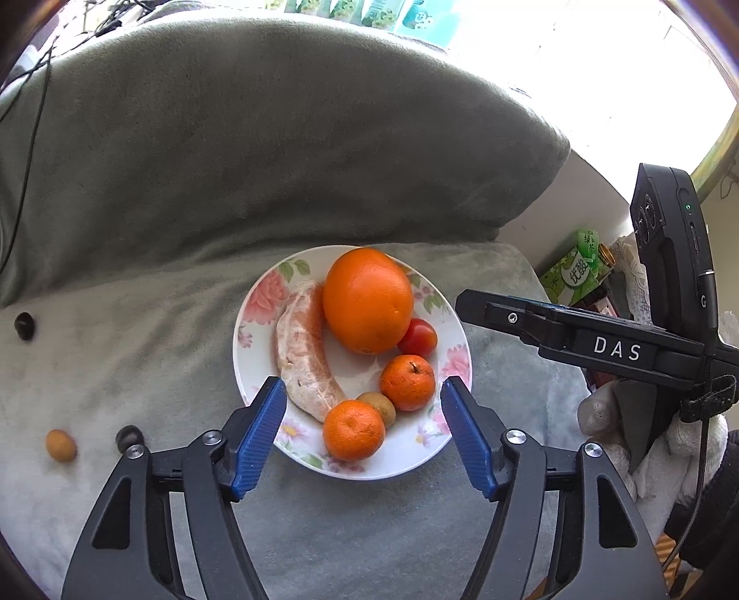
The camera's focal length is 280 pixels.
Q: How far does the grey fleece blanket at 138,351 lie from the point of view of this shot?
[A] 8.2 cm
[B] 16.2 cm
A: B
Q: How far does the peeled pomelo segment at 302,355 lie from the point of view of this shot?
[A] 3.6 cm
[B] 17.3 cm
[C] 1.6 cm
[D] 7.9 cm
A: B
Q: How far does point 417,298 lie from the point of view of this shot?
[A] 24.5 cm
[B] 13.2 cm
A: A
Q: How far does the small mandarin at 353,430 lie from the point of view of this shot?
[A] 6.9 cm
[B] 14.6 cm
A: B
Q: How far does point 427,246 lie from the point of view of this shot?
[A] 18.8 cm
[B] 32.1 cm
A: B
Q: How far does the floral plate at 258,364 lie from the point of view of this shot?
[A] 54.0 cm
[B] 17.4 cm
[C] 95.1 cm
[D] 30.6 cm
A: B
